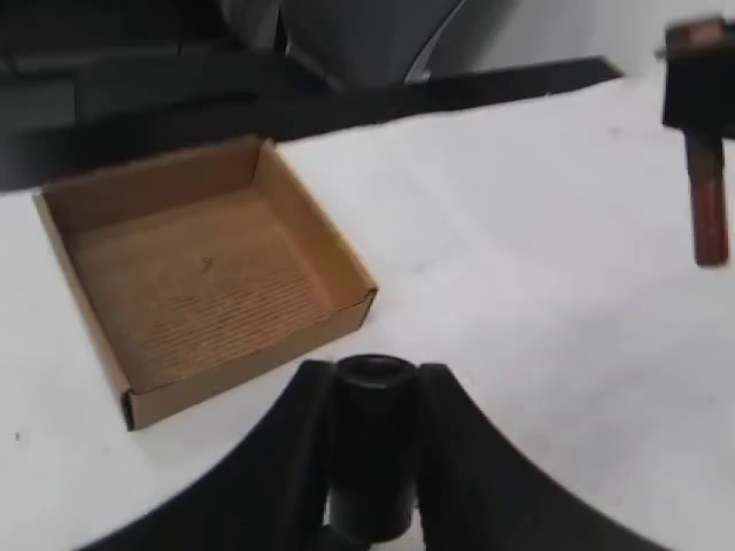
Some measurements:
Any idea how wide the cardboard box located at (247, 367) is? (Unit: centimetres)
16.2

If I drew a straight line from the upright black sleeve located at (370, 454) to the cardboard box located at (247, 367), how long would it be? (Unit: centimetres)
23.4

Which is farther out, the upright black sleeve located at (370, 454) or the cardboard box located at (247, 367)?
cardboard box

